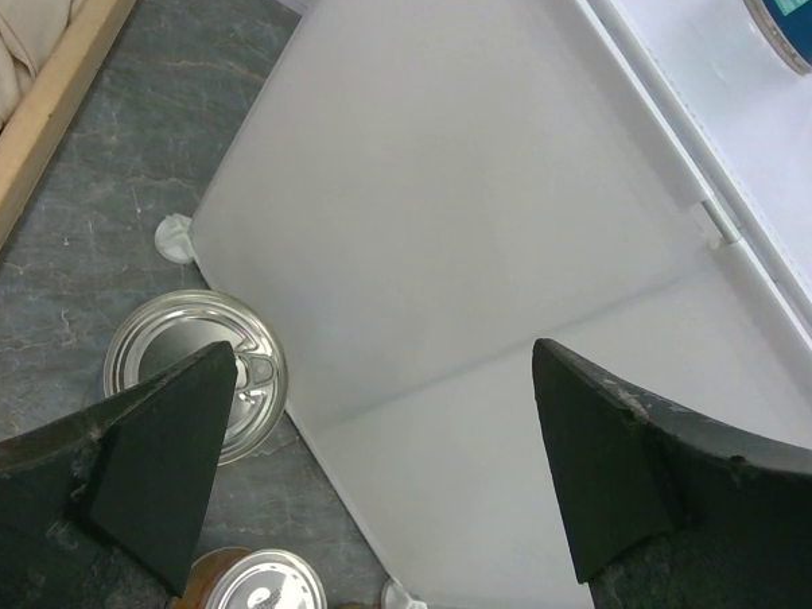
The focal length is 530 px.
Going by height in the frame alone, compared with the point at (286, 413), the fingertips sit higher.
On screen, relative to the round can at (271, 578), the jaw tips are higher.
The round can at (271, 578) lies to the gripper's left.
